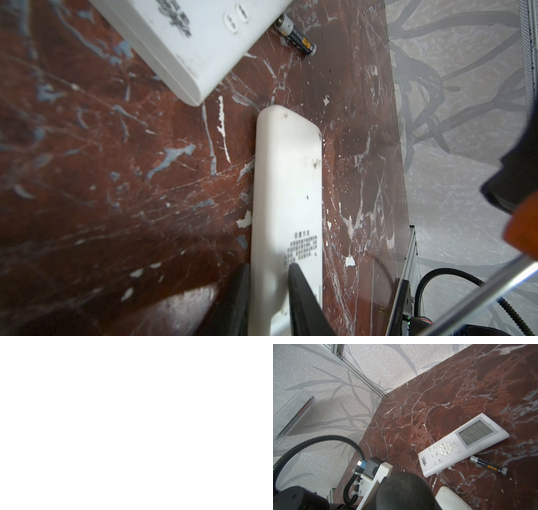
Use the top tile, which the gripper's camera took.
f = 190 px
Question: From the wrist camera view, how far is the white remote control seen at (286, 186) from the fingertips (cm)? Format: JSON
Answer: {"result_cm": 4.3}

